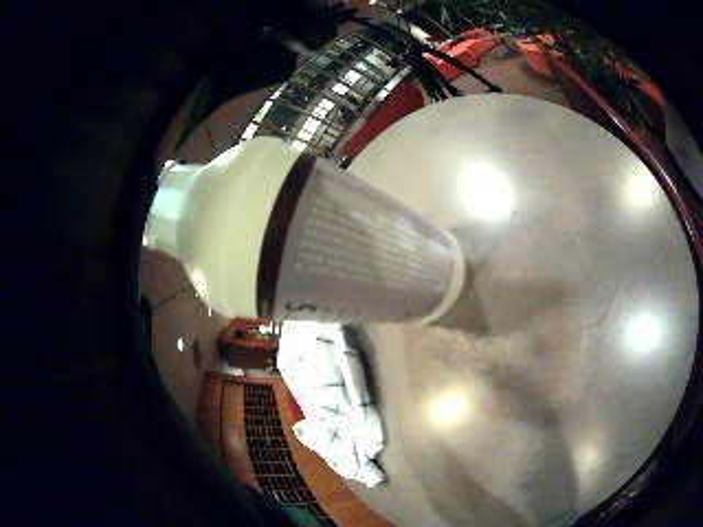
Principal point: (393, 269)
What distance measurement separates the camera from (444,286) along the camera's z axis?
0.330 ft
